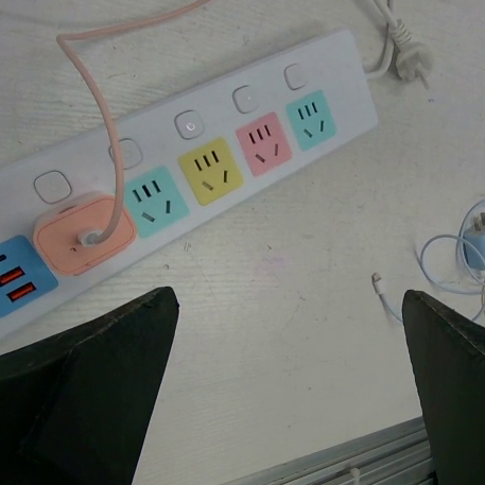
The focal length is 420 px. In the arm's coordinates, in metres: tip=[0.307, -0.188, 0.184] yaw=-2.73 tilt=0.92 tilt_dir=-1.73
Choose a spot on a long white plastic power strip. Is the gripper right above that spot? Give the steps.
Long white plastic power strip: at (297, 104)
Spot straight below the gripper: (157, 247)
Offset right in the picture ~ 0.091 m
Offset up in the picture ~ 0.098 m
Picture right, in the arm's axes = (cos(yaw), sin(yaw)) = (cos(-2.73), sin(-2.73)) = (-0.916, -0.400)
Picture up, in the arm's axes = (-sin(yaw), cos(yaw)) = (0.400, -0.916)
Move = offset right * picture right + offset up * picture up = 0.091 * (-0.916, -0.400) + 0.098 * (0.400, -0.916) = (-0.044, -0.126) m
Target = tip + move = (0.307, -0.188) + (-0.044, -0.126) = (0.263, -0.314) m
Distance to move = sqrt((-0.044)**2 + (-0.126)**2) = 0.133 m
Lined up (within 0.02 m)? 0.133 >= 0.02, so no
